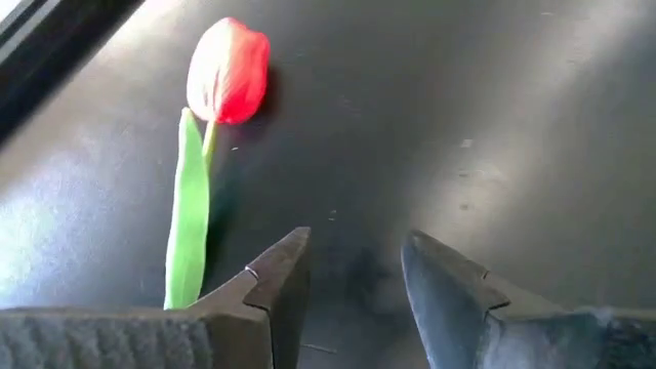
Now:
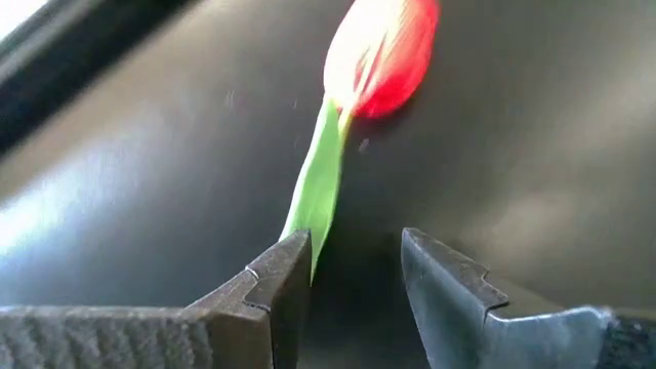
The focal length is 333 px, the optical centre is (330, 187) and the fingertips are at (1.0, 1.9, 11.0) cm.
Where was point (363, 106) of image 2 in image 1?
[219, 117]
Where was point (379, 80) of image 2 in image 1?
[223, 97]
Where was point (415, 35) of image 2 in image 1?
[244, 60]
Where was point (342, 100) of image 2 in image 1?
[203, 115]
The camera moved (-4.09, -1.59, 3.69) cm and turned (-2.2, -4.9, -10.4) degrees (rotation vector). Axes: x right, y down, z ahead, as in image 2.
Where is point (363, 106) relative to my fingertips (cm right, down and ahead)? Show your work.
Same point in image 1: (219, 117)
Lens distortion: small
Without the rotation = (219, 117) rotated by (2.2, 4.9, 10.4) degrees = (264, 89)
Shift in x = 264 − 363 = -99 px
Pixels from centre = 264 − 330 = -66 px
Depth = (focal length × move right − pixels from centre × move ahead) / shift = (333 × (-4.09) − (-66) × 3.69) / (-99) = (-1361.97 − (-243.54)) / (-99) = -1118.43 / (-99) = 11.3 cm
Right of the camera = (x − centre x) × depth / focal length = (363 − 330) × 11.3 / 333 = 1.1 cm
Down from the camera = (y − centre y) × depth / focal length = (106 − 187) × 11.3 / 333 = -2.7 cm
Offset = (right, down, depth) − fingertips = (1.1, -2.7, 11.3) − (1.0, 1.9, 11.0) = (0.1, -4.6, 0.3) cm
If I closed now, would that point be between the fingertips? no
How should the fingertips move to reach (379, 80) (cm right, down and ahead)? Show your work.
Same point in image 1: (223, 97)
Lens distortion: small
Without the rotation = (223, 97) rotated by (2.2, 4.9, 10.4) degrees = (271, 70)
Shift in x = 271 − 379 = -108 px
Pixels from centre = 271 − 330 = -59 px
Depth = (focal length × move right − pixels from centre × move ahead) / shift = (333 × (-4.09) − (-59) × 3.69) / (-108) = (-1361.97 − (-217.71)) / (-108) = -1144.26 / (-108) = 10.6 cm
Right of the camera = (x − centre x) × depth / focal length = (379 − 330) × 10.6 / 333 = 1.6 cm
Down from the camera = (y − centre y) × depth / focal length = (80 − 187) × 10.6 / 333 = -3.4 cm
Offset = (right, down, depth) − fingertips = (1.6, -3.4, 10.6) − (1.0, 1.9, 11.0) = (0.6, -5.3, -0.4) cm
If I closed now, would that point be between the fingertips? no
